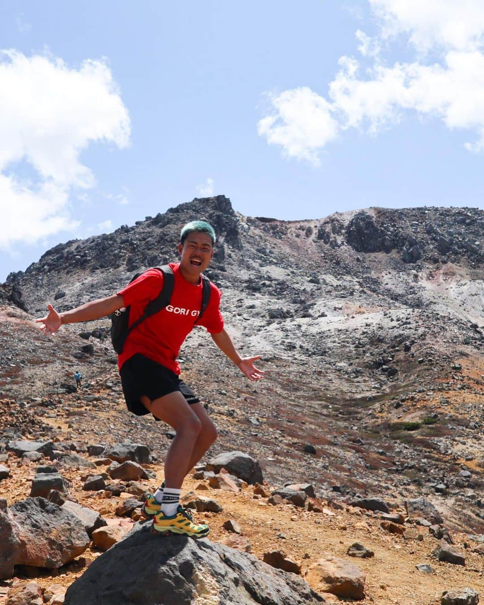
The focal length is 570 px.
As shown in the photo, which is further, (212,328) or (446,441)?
(446,441)

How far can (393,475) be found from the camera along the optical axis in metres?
21.8

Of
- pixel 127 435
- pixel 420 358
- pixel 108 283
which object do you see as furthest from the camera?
pixel 108 283

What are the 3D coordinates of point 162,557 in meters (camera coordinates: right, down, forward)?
(-0.56, 1.80, 4.01)

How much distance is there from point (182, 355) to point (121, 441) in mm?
26979

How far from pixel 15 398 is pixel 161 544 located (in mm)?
19624

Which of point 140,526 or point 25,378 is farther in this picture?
point 25,378

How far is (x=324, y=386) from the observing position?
41.1 meters

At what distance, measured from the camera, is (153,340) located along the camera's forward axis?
4.72m

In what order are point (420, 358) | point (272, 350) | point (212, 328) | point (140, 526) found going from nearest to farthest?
point (140, 526), point (212, 328), point (420, 358), point (272, 350)

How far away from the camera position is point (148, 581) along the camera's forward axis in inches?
149

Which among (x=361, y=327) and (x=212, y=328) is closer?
(x=212, y=328)

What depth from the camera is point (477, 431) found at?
89.9 feet

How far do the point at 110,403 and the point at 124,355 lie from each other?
1717cm

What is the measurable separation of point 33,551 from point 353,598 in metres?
3.12

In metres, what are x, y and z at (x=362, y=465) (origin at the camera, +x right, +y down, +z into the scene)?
(4.79, 6.47, 22.56)

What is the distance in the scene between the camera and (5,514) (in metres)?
4.92

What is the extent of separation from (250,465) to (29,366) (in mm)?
24506

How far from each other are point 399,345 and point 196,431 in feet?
145

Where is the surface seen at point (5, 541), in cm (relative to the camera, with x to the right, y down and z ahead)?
(-199, 201, 479)

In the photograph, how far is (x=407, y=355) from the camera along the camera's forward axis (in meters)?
44.2

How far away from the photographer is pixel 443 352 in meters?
42.1

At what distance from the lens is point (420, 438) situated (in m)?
26.5
